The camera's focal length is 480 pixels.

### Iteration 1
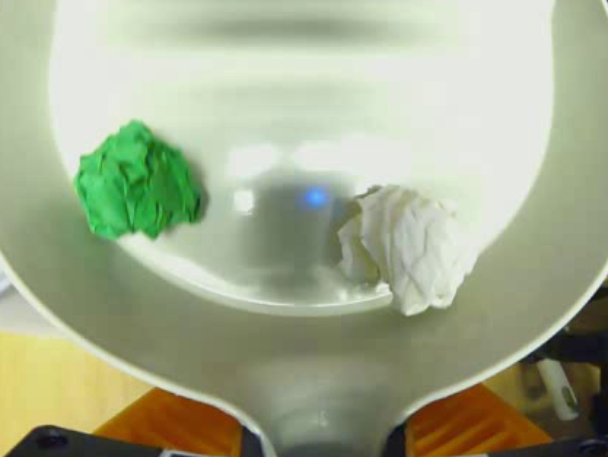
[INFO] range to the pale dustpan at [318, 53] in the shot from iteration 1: 15.1 cm

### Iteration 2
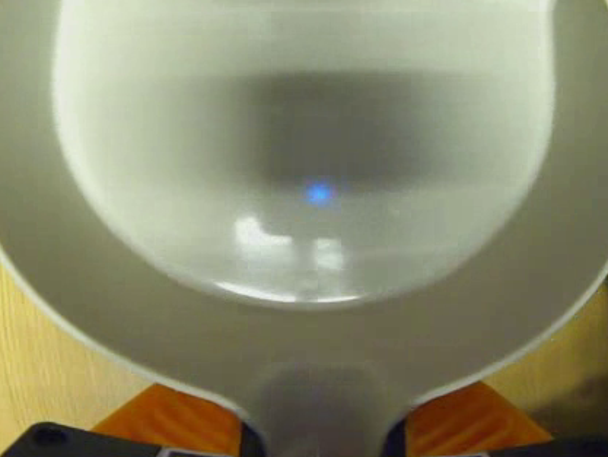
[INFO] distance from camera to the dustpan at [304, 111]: 15.0 cm
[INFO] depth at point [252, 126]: 15.0 cm
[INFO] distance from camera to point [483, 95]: 15.0 cm
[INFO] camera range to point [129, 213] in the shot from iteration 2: 14.8 cm
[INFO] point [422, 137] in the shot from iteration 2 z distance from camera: 15.1 cm
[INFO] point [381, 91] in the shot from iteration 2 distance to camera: 15.0 cm
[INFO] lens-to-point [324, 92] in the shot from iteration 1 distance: 15.5 cm
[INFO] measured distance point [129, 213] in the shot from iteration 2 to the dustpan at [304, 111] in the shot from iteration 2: 7.0 cm
